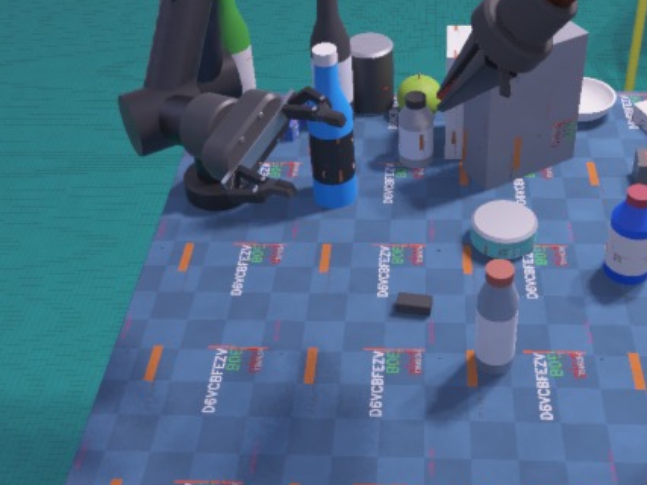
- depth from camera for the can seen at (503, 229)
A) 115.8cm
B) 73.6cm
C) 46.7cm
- A
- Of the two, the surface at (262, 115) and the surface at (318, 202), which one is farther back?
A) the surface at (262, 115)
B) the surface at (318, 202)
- B
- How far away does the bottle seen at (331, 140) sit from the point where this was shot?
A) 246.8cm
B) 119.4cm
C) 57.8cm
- B
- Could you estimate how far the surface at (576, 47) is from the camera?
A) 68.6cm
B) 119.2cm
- B
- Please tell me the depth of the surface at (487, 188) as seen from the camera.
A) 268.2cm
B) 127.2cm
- B
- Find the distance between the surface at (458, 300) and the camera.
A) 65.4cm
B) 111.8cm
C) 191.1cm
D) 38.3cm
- B
